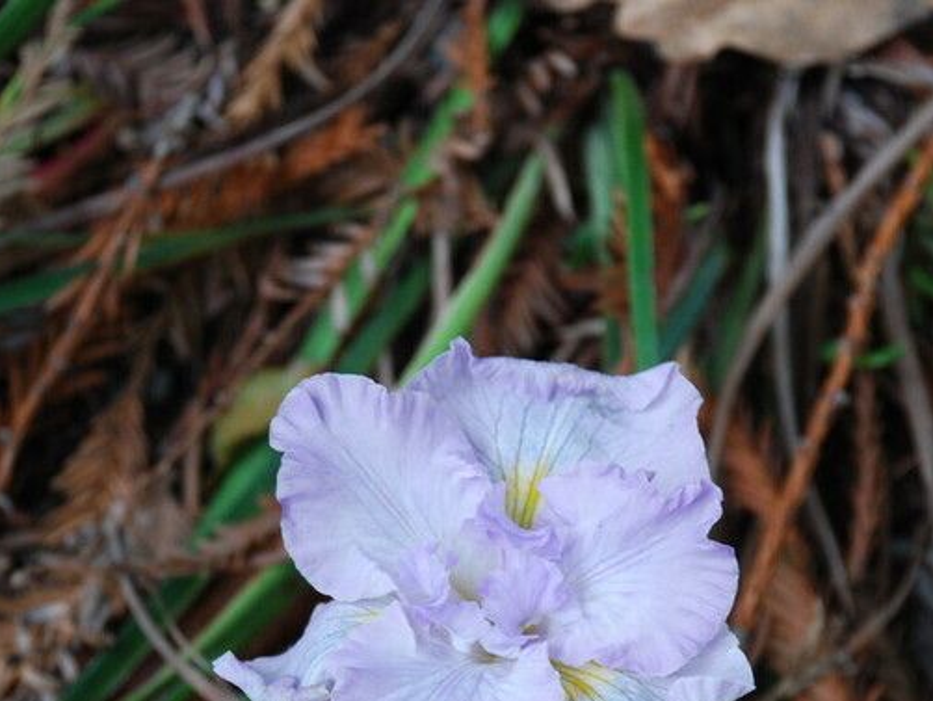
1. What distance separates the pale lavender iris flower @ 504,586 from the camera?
11.1in
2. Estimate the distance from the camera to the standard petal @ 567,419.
11.6in
